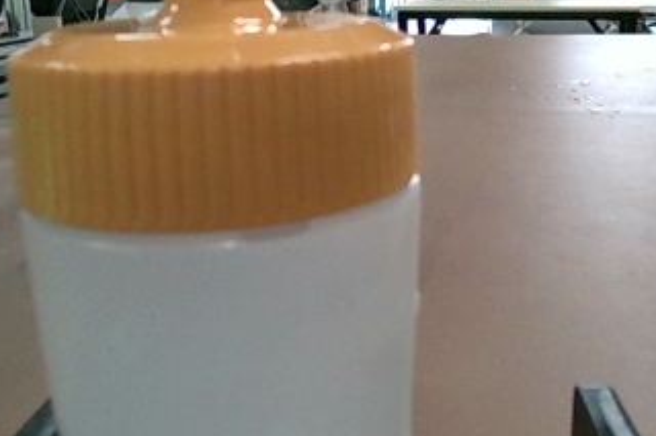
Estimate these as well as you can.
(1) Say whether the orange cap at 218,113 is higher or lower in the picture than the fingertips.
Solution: higher
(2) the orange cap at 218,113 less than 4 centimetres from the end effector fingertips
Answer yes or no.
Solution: no
